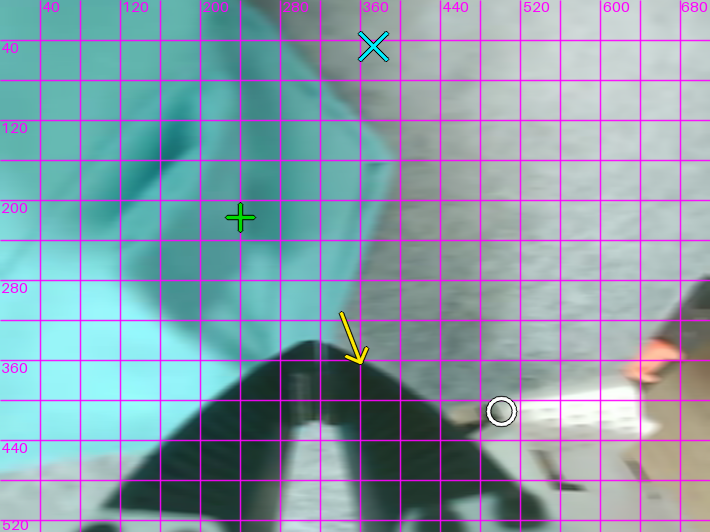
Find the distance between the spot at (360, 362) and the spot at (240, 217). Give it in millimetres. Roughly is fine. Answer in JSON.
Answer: {"estimate_mm": 44}
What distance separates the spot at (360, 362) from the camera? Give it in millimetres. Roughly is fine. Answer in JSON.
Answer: {"estimate_mm": 124}
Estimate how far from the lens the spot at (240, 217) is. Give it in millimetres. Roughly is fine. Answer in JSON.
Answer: {"estimate_mm": 121}
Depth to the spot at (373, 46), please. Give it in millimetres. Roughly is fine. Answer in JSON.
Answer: {"estimate_mm": 112}
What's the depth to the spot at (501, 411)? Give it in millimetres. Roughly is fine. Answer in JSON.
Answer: {"estimate_mm": 193}
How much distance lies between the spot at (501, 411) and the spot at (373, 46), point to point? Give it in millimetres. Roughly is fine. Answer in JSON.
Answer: {"estimate_mm": 138}
